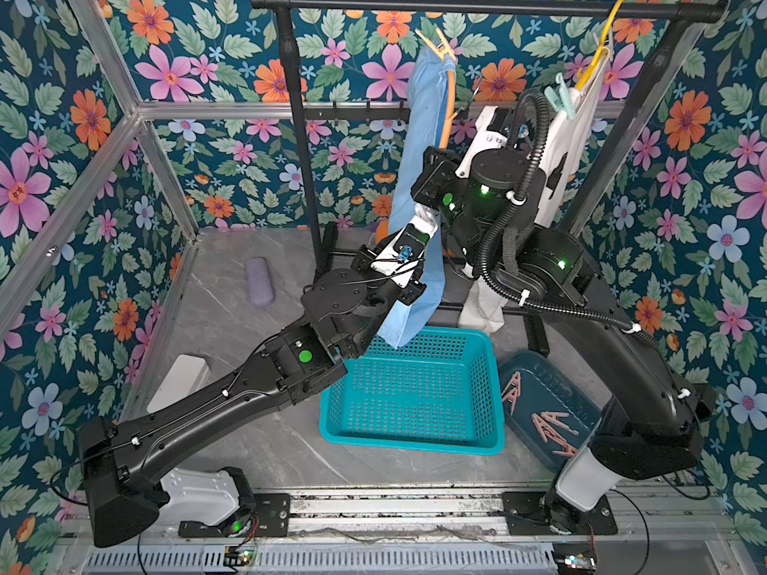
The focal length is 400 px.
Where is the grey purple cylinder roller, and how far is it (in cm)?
(256, 268), 110.6 cm
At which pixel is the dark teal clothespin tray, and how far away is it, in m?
(541, 400), 0.890 m
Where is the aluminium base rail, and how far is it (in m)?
(331, 532), 0.732 m
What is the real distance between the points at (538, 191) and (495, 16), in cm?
62.9
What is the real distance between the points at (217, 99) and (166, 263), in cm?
49.1
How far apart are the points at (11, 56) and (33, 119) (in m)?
0.095
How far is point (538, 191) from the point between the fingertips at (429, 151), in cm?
23.5
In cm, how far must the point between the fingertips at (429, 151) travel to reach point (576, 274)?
26.9
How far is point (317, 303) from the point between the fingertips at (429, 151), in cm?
28.9
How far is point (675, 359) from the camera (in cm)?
88.9
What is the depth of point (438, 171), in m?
0.477
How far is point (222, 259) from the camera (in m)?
1.170
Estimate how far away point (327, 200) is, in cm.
117.6
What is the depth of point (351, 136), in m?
1.022
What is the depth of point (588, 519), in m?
0.628
